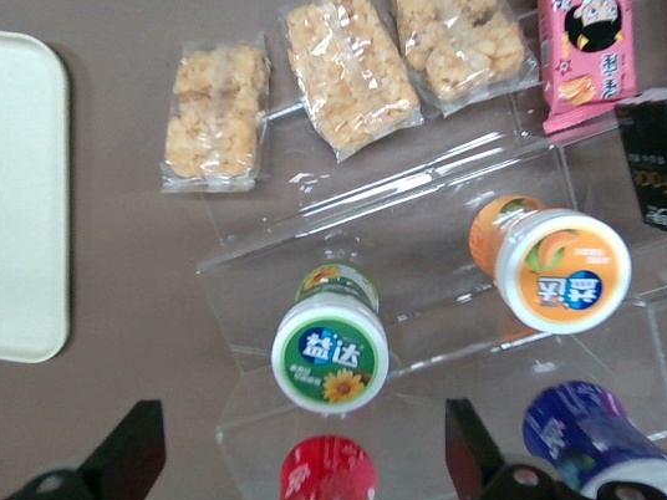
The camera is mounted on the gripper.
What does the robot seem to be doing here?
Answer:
Picking or arranging packaged snacks and gum
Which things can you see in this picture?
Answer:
There are wrapped crispy snack bars, a pink snack packet, a black package, several small containers, a clear tiered stand, a pale tray and two black gripper fingers.
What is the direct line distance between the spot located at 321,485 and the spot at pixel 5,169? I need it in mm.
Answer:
354 millimeters.
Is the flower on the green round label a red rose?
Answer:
No, the flower on the green label is yellow and looks like a sunflower.
